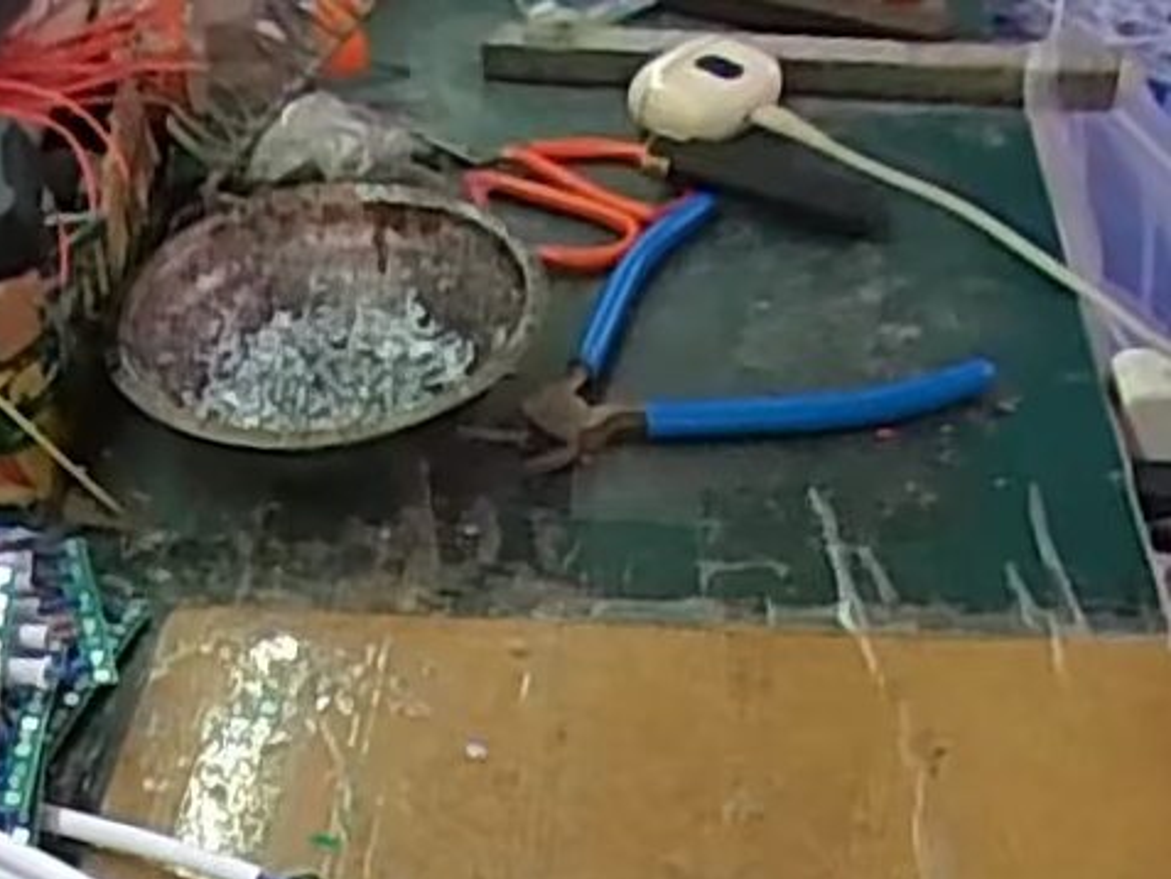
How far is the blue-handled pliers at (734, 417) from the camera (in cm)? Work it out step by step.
Opposite edges: (476, 433), (995, 369)
Actual size parallel to the image plane ≈ 15.9 cm
Size in pixels = √((995 − 476)² + (433 − 369)²) = 523 px
Focal length ≈ 1620 px
Distance = focal length × actual size / size in pixels = 1620 × 15.9 / 523 = 49.3 cm
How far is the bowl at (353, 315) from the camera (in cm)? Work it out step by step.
Opposite edges: (115, 315), (539, 315)
Actual size parallel to the image plane ≈ 12.7 cm
Size in pixels = 539 − 115 = 424 px
Distance = focal length × actual size / size in pixels = 1620 × 12.7 / 424 = 48.5 cm
